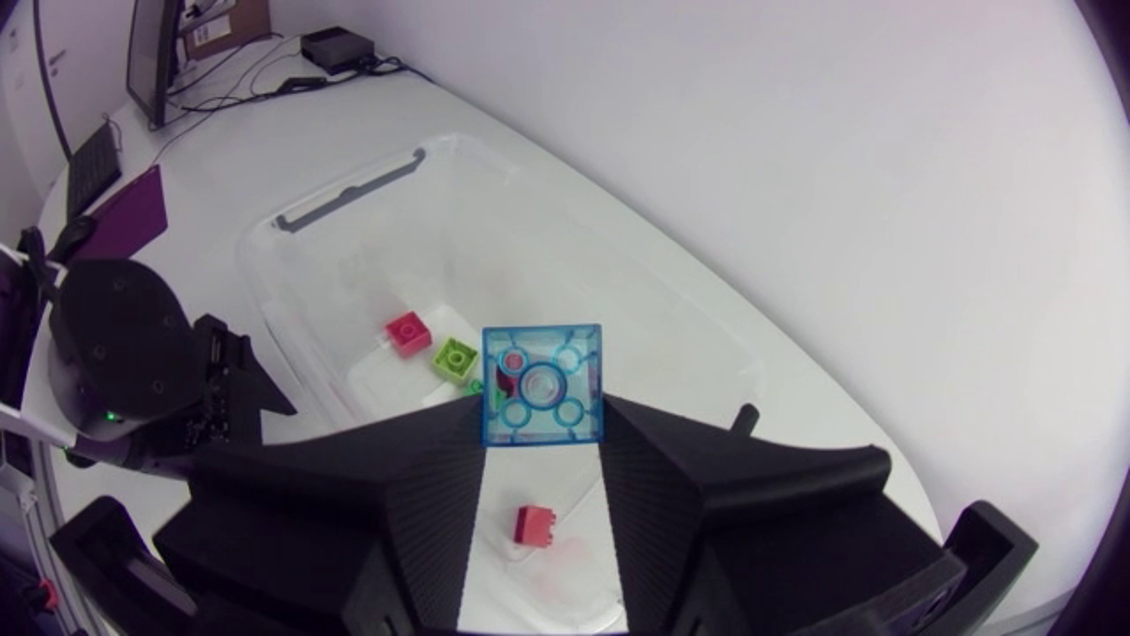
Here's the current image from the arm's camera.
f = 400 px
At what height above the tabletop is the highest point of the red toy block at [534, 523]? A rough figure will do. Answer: Roughly 38mm
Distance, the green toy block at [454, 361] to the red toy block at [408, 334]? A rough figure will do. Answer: Roughly 48mm
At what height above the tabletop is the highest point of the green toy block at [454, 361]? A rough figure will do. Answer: Roughly 25mm
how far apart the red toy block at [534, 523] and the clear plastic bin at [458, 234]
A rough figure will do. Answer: Roughly 238mm
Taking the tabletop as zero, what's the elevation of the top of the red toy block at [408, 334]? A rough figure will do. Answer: Roughly 25mm
